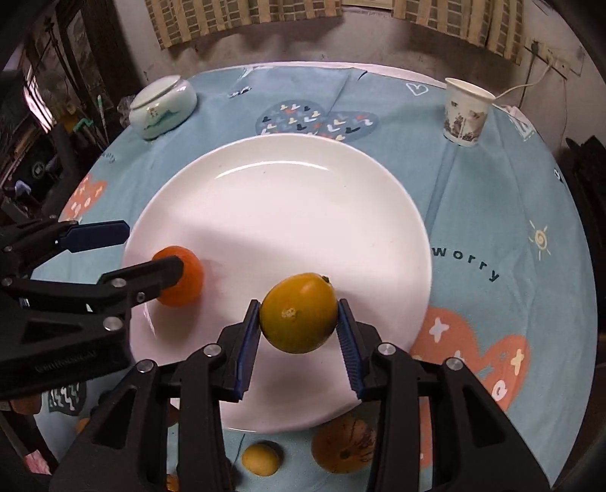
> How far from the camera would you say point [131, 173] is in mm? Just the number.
283
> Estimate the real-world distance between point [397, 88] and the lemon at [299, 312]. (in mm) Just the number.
402
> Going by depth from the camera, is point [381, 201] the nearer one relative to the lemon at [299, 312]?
no
